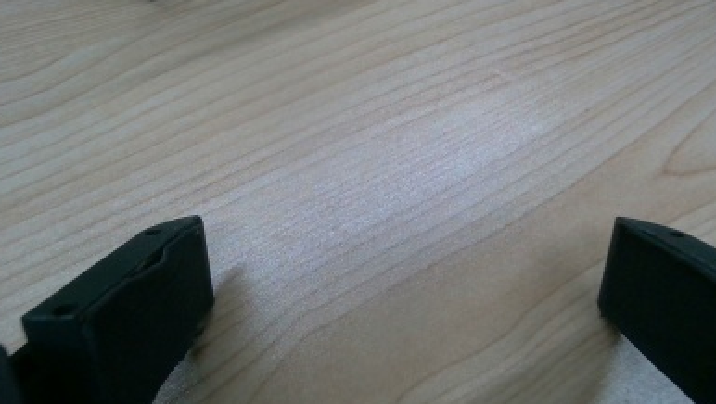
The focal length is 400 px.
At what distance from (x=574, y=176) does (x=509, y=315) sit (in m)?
0.046

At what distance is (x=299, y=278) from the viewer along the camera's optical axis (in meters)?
0.099

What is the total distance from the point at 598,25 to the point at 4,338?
7.73 inches

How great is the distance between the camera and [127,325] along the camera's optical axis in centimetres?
6.2

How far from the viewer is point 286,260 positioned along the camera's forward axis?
10.1cm

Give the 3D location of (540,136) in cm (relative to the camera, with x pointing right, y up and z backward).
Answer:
(5.4, 1.9, -11.8)

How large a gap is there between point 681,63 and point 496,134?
72 millimetres

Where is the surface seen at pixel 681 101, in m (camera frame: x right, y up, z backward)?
(0.101, 0.032, -0.124)

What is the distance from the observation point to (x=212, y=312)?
0.314ft

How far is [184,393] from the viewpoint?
87mm

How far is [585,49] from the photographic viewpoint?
0.441ft

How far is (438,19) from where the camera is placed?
14.2 cm

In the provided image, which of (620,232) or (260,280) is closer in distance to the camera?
(620,232)

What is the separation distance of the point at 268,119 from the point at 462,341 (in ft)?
0.270

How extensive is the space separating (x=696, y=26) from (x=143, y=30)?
193 mm

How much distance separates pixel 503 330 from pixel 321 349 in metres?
0.042

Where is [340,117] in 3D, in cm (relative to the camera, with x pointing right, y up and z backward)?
(-0.5, 2.5, -12.2)

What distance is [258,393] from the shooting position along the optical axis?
0.087 m

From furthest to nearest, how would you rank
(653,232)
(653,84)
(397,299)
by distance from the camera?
(653,84) → (397,299) → (653,232)

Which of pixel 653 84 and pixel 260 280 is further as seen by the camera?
pixel 653 84

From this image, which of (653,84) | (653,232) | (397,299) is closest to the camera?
(653,232)

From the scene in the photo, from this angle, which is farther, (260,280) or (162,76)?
(162,76)

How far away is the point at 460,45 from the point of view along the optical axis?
13.6 cm
